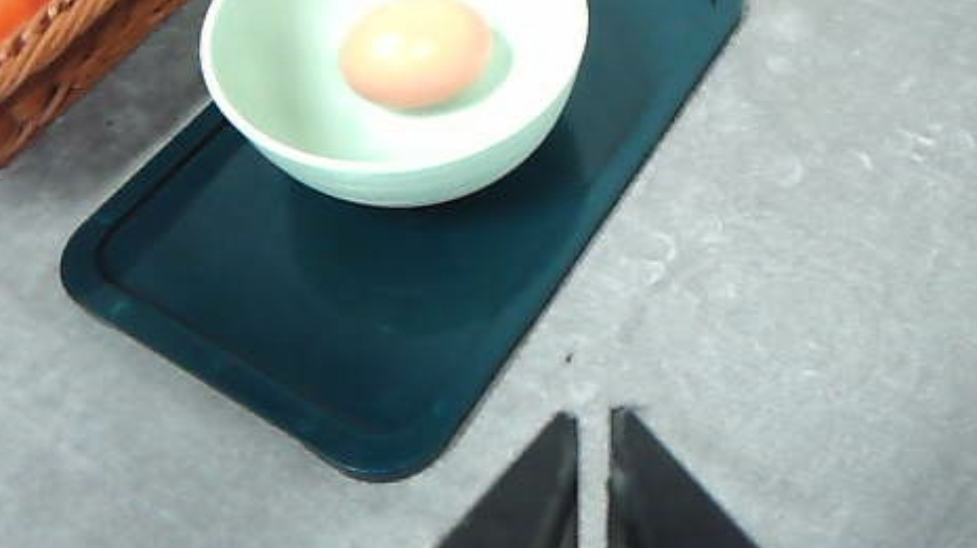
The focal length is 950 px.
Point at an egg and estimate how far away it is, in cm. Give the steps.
Pixel: (417, 49)
Edge pixels: (341, 52), (490, 52)
Span in the image = 490 - 341 = 149 px
Real span ~ 5.9 cm
Distance from the camera = focal length * real span / span in the image = 950 * 5.9 / 149 = 37.6 cm
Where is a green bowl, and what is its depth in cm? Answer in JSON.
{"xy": [282, 15], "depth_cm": 36.3}
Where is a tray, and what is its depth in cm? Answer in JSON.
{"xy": [360, 326], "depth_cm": 33.6}
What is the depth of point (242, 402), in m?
0.317
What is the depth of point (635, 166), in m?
0.372
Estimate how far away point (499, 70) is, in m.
0.380
